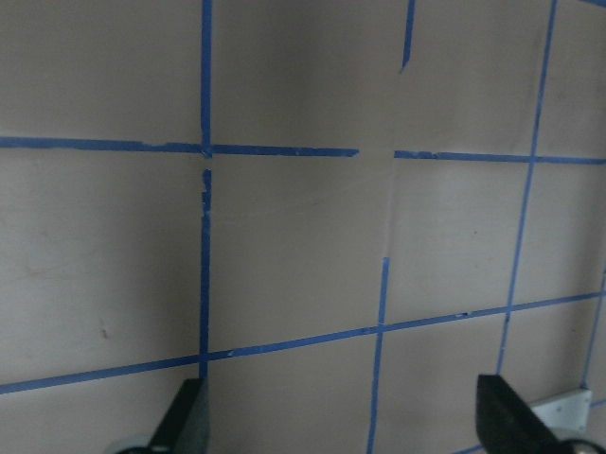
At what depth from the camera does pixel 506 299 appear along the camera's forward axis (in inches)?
27.54

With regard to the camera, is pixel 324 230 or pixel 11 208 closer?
pixel 11 208

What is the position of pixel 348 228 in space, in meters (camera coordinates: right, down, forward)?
(0.055, 0.000, 0.554)

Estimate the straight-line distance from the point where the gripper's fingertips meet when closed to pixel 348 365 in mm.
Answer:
456

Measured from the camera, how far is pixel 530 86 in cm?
63.4

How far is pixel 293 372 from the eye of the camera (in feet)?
1.841

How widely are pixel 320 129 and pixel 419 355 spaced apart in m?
0.363

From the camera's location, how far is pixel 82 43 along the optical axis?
15.76 inches

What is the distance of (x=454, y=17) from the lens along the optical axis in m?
0.558

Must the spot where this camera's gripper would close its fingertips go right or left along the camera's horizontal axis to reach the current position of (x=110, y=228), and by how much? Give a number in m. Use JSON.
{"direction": "left", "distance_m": 0.208}

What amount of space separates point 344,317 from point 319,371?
0.256 ft

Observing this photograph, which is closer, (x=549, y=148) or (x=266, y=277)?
(x=266, y=277)

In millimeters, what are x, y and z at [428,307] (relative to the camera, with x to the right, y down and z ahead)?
(178, 115, 635)

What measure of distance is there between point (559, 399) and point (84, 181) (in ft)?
2.802

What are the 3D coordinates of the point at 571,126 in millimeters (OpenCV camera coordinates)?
(415, -160, 684)

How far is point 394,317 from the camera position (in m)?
0.612

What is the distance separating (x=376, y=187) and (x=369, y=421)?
337mm

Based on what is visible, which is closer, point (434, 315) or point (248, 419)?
point (248, 419)

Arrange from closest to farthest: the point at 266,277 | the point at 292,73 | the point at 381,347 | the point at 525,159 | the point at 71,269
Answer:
the point at 71,269
the point at 292,73
the point at 266,277
the point at 381,347
the point at 525,159

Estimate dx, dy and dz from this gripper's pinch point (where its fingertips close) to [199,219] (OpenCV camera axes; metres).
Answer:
(-0.127, -0.067, 0.315)

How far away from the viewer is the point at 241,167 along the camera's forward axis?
483mm

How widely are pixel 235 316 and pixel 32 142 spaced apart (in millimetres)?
272

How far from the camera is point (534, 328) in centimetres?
74.2

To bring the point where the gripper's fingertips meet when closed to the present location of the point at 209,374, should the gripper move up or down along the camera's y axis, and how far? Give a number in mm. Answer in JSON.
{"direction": "down", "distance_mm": 113}

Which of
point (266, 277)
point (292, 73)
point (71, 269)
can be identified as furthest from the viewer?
point (266, 277)

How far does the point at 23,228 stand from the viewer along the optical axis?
0.409 metres

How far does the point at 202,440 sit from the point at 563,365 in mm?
850
